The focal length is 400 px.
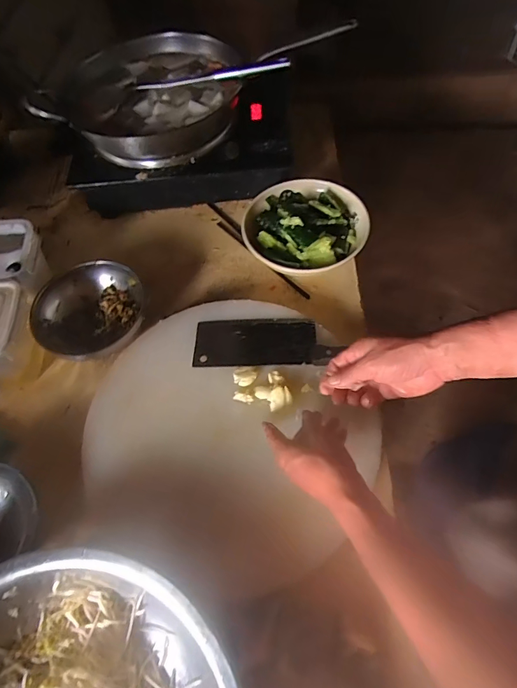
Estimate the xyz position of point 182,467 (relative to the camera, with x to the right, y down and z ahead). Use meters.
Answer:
(-0.095, 0.153, 0.498)

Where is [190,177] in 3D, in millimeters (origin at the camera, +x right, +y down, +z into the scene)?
(-119, -290, 695)

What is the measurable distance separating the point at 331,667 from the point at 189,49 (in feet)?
3.421

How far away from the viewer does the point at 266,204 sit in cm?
69.2

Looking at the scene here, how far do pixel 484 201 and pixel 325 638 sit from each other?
1.927 m

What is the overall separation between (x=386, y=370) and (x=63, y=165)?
84.7 centimetres

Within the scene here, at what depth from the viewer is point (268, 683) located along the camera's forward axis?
40.2cm

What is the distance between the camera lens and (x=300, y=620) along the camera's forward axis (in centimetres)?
44.1

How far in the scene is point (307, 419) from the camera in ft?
1.509

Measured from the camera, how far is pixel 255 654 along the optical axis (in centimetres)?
41.5

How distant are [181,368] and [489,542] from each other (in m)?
0.418

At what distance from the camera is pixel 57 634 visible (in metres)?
0.441

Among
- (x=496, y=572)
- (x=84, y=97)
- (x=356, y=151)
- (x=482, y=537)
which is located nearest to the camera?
(x=496, y=572)

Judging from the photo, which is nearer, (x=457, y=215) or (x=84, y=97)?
(x=84, y=97)

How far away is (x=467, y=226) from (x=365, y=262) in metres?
0.494

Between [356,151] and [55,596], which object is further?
[356,151]

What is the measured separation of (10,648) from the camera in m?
0.443

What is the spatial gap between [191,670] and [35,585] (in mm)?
190

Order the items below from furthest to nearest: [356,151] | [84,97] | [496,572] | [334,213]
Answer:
[356,151] > [84,97] > [334,213] > [496,572]

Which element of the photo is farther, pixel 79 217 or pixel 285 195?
pixel 79 217

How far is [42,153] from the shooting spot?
2.850 feet

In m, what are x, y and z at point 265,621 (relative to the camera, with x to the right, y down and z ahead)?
(0.007, 0.303, 0.436)

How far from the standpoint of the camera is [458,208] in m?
1.815
